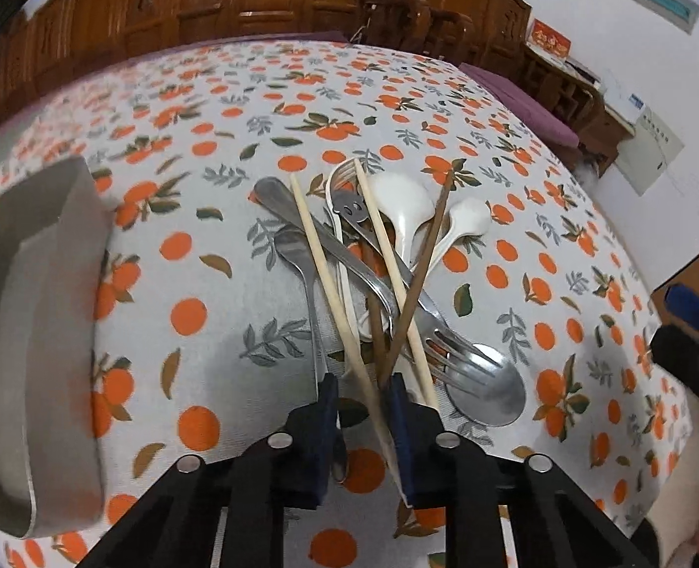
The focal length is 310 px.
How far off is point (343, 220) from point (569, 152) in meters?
1.146

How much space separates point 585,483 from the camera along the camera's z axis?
12.1 cm

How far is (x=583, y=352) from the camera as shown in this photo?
175mm

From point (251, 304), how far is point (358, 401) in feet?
0.239

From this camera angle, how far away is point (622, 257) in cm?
26.5

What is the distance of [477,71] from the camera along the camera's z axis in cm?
90.6

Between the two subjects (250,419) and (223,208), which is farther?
(223,208)

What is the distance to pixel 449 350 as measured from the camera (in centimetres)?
14.8

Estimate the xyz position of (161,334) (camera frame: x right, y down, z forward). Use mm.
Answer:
(-97, 24, 133)

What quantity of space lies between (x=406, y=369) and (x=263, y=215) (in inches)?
4.94

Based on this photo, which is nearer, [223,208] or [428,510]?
[428,510]

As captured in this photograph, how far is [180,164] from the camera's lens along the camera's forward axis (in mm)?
201

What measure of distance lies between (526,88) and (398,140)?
132.2cm

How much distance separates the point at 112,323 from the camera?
0.130m

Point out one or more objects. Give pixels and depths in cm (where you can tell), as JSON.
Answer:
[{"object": "rectangular metal tray", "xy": [33, 317]}, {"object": "thin metal spoon", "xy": [305, 277], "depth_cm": 16.2}, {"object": "dark brown chopstick", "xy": [422, 272], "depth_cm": 16.3}, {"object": "steel fork", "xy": [456, 356], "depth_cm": 14.8}, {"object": "pale wooden chopstick", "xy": [333, 297], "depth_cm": 15.1}]

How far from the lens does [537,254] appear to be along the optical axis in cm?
21.8

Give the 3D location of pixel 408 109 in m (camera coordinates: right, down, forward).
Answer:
(0.067, -0.206, 0.311)

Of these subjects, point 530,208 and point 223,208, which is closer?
point 223,208
